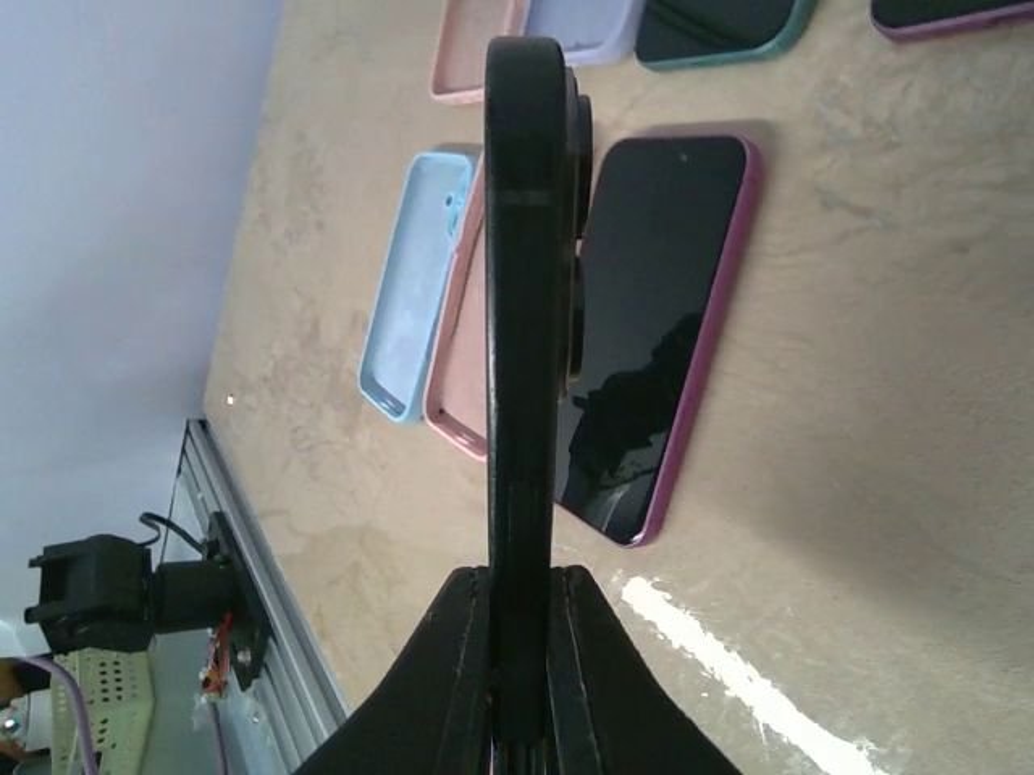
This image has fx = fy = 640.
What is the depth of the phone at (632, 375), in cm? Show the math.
Real size ≈ 14.4 cm
Edge pixels: (596, 528), (689, 137)
Apparent size = √((689 − 596)² + (528 − 137)²) = 402 px
Depth = focal length × real size ÷ apparent size = 640 × 14.4 ÷ 402 = 22.9 cm
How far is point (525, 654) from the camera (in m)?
0.077
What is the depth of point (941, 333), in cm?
16.1
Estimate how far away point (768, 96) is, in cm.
20.7
